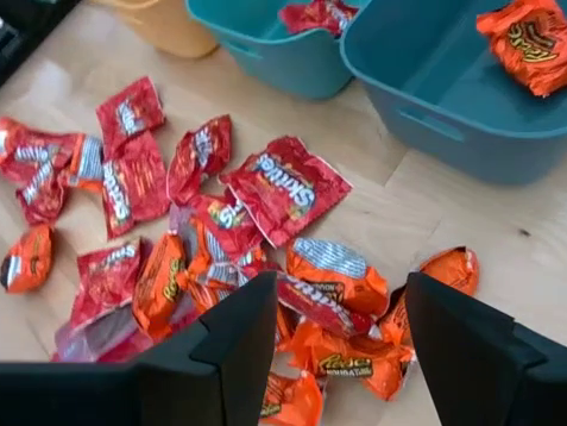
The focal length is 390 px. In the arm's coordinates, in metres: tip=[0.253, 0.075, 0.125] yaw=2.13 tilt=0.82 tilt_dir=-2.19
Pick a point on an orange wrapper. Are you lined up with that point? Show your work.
Orange wrapper: at (547, 55)
Spot straight below the gripper: (413, 328)
Offset right in the image ≈ 0.102 m
Offset up in the image ≈ 0.164 m
Image right, in the arm's axes = (cos(yaw), sin(yaw)) = (cos(2.13), sin(2.13)) = (-0.531, 0.848)
Image up, in the arm's axes = (-sin(yaw), cos(yaw)) = (-0.848, -0.531)
Move = offset right * image right + offset up * image up = 0.102 * (-0.531, 0.848) + 0.164 * (-0.848, -0.531) = (-0.193, -0.001) m
Goal = tip + move = (0.253, 0.075) + (-0.193, -0.001) = (0.060, 0.074) m
Length of the move = sqrt((-0.193)^2 + (-0.001)^2) = 0.193 m
Lined up (within 0.02 m)? 0.193 >= 0.02, so no
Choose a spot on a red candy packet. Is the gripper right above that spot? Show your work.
Red candy packet: at (288, 186)
Spot straight below the gripper: (413, 328)
Offset right in the image ≈ -0.077 m
Offset up in the image ≈ 0.101 m
Image right, in the arm's axes = (cos(yaw), sin(yaw)) = (cos(2.13), sin(2.13)) = (-0.531, 0.848)
Image up, in the arm's axes = (-sin(yaw), cos(yaw)) = (-0.848, -0.531)
Move = offset right * image right + offset up * image up = -0.077 * (-0.531, 0.848) + 0.101 * (-0.848, -0.531) = (-0.045, -0.119) m
Goal = tip + move = (0.253, 0.075) + (-0.045, -0.119) = (0.208, -0.044) m
Length of the move = sqrt((-0.045)^2 + (-0.119)^2) = 0.127 m
Lined up (within 0.02 m)? 0.127 >= 0.02, so no
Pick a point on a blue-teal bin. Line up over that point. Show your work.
Blue-teal bin: at (391, 58)
Spot straight below the gripper: (413, 328)
Offset right in the image ≈ 0.007 m (measured parallel to the ground, though from here the point appears left of the landing spot)
Offset up in the image ≈ 0.179 m
Image right, in the arm's axes = (cos(yaw), sin(yaw)) = (cos(2.13), sin(2.13)) = (-0.531, 0.848)
Image up, in the arm's axes = (-sin(yaw), cos(yaw)) = (-0.848, -0.531)
Move = offset right * image right + offset up * image up = 0.007 * (-0.531, 0.848) + 0.179 * (-0.848, -0.531) = (-0.156, -0.089) m
Goal = tip + move = (0.253, 0.075) + (-0.156, -0.089) = (0.097, -0.014) m
Length of the move = sqrt((-0.156)^2 + (-0.089)^2) = 0.180 m
Lined up to begin with (within 0.02 m)? 0.180 >= 0.02, so no
